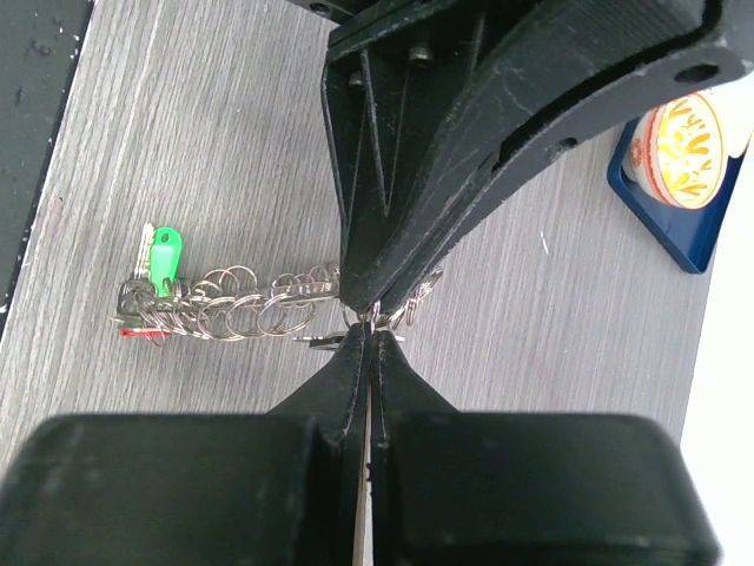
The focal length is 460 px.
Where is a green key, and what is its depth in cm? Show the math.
Position in the image: (169, 242)
Opposite edges: (157, 295), (170, 228)
Span in pixels = sqrt((170 - 157)**2 + (295 - 228)**2) = 68 px
True span ~ 3.8 cm
Depth = focal length * true span / span in pixels = 460 * 3.8 / 68 = 25.7 cm
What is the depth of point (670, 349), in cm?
55.1
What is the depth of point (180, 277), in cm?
26.8
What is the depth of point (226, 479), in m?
0.03
